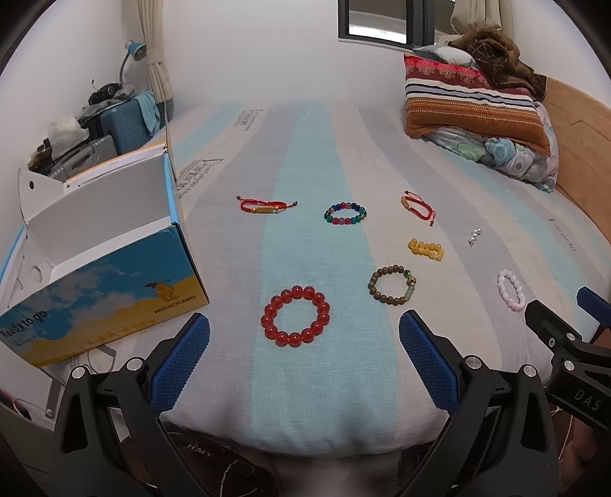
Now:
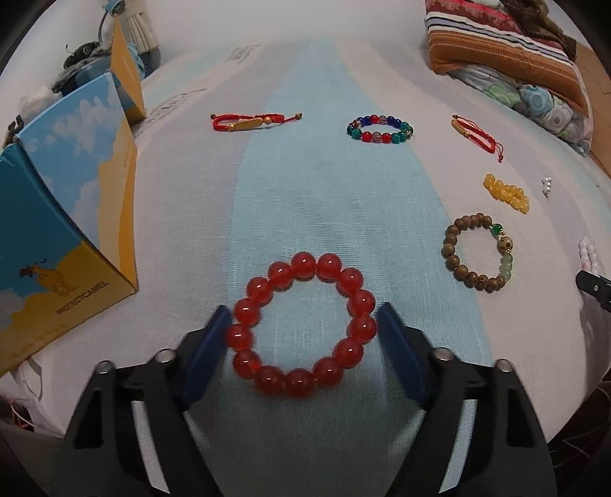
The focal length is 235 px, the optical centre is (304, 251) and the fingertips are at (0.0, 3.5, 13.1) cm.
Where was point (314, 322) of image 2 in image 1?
[302, 315]
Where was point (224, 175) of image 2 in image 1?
[254, 243]
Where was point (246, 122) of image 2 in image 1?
[263, 208]
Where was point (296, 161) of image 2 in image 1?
[294, 237]
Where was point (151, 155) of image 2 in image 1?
[198, 220]
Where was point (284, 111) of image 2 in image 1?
[285, 197]
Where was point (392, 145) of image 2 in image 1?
[350, 225]
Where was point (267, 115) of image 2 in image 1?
[275, 203]
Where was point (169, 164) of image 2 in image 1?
[215, 231]
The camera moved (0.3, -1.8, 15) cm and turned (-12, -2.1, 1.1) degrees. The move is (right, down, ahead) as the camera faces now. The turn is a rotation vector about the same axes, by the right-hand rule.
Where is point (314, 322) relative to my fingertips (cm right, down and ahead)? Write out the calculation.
In image 1: (302, 315)
Lens distortion: small
Corrected for the turn = (302, 315) rotated by (12, 2.1, -1.1) degrees = (311, 264)
Shift in y = 264 - 322 = -58 px
Pixels from centre = 264 - 251 = 13 px
Depth = (focal length * move down - pixels from centre * move ahead) / shift = (235 * (-1.8) - 13 * 15) / (-58) = (-423 - 195) / (-58) = -618 / (-58) = 10.7 cm
Right of the camera = (x - centre x) * depth / focal length = (314 - 304) * 10.7 / 235 = 0.5 cm
Down from the camera = (y - centre y) * depth / focal length = (322 - 251) * 10.7 / 235 = 3.2 cm
From the fingertips = (right, down, depth) - fingertips = (0.5, 3.2, 10.7) - (0.0, 3.5, 13.1) = (0.5, -0.3, -2.4) cm
If I closed now, would that point be between the fingertips? yes
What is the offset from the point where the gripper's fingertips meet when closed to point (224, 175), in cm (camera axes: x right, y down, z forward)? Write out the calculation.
In image 1: (254, 243)
Lens distortion: too large to triangulate
Depth by eye ≈ 17.3 cm
Right of the camera ≈ -6.3 cm
Down from the camera ≈ -6.1 cm
From the fingertips = (right, down, depth) - fingertips = (-6.3, -6.1, 17.3) - (0.0, 3.5, 13.1) = (-6.3, -9.6, 4.2) cm
If I closed now, would that point be between the fingertips? no
